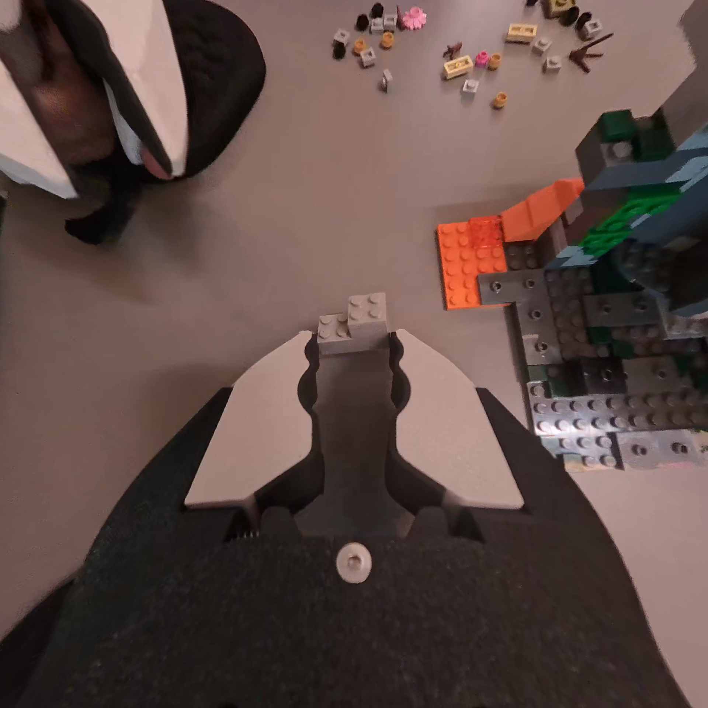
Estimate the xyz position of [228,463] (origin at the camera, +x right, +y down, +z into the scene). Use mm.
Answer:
(-30, 26, 70)

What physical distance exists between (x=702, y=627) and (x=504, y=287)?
0.16 m

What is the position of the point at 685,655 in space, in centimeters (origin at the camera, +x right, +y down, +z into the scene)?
(13.3, 12.1, 11.9)

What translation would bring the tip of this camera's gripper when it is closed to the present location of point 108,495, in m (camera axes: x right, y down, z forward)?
(-0.124, 0.080, 0.006)

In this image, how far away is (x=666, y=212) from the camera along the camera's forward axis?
0.394 ft

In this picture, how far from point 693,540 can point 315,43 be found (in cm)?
34.1

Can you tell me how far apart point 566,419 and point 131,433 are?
0.709 feet

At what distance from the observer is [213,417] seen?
0.270ft

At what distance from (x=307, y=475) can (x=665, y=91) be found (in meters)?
0.28

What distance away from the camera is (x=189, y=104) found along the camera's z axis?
0.574ft

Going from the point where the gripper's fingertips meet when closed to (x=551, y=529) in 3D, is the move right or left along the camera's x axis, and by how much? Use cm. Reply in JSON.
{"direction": "right", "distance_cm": 3.8}

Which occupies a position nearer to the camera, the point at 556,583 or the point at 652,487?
the point at 556,583

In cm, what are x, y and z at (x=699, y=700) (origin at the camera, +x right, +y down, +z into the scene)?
(13.5, 13.5, 11.6)

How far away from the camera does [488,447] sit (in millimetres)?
74

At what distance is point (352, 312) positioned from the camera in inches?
4.85

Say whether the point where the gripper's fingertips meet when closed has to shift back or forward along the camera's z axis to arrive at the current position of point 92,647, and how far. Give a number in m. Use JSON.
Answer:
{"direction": "back", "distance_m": 0.100}

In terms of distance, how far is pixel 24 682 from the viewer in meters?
0.12

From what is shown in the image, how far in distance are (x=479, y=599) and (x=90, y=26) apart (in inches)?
5.89

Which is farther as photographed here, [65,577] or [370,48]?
[370,48]

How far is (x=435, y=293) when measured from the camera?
0.518ft

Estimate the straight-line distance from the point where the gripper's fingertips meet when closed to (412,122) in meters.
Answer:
0.14

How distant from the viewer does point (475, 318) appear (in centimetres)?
15.3

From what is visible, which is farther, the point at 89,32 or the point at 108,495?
the point at 108,495

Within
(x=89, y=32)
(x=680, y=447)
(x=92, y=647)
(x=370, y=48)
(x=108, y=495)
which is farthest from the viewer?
(x=370, y=48)

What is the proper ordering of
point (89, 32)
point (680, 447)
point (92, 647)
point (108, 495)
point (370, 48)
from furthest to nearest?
point (370, 48)
point (108, 495)
point (680, 447)
point (89, 32)
point (92, 647)

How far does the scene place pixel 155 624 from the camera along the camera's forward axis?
0.140 feet

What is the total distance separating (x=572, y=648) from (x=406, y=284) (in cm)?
14.3
